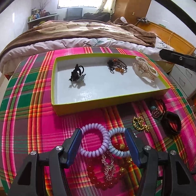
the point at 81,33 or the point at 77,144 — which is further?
the point at 81,33

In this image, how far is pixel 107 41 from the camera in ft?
1.846

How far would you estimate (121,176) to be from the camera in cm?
9.8

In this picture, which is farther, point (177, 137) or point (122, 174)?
point (177, 137)

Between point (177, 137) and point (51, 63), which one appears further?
point (51, 63)

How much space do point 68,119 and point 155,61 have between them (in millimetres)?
959

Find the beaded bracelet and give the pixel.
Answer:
(117,66)

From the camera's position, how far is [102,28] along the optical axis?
93.7 cm

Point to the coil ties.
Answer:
(93, 140)

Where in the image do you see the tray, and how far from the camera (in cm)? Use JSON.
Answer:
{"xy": [108, 104], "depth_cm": 16.2}

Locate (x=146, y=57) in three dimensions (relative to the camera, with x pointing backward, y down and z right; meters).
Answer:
(-0.380, -0.207, 0.233)

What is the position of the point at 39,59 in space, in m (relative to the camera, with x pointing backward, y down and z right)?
(-0.255, -0.137, -0.205)

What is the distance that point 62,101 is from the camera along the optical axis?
166mm

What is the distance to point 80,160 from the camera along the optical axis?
110 millimetres

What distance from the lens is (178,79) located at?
2.446 ft

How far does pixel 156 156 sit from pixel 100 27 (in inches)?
50.78

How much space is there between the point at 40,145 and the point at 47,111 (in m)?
0.062

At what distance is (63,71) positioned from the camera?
21.9 centimetres

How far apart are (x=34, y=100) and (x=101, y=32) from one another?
35.36 inches

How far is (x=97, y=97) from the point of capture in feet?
0.592

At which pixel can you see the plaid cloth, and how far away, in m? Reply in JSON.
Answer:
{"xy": [29, 120], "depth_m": 0.132}
